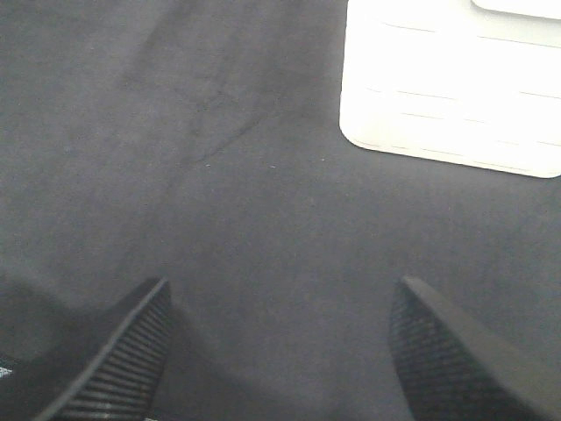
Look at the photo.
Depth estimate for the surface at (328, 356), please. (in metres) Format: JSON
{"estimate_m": 0.315}
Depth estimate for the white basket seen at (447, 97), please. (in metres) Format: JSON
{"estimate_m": 0.340}
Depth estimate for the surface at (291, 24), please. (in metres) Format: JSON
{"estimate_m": 0.530}
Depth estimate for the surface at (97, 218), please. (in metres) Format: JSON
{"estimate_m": 0.376}
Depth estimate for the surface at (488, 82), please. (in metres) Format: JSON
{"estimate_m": 0.319}
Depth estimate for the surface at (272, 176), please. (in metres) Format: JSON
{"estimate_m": 0.403}
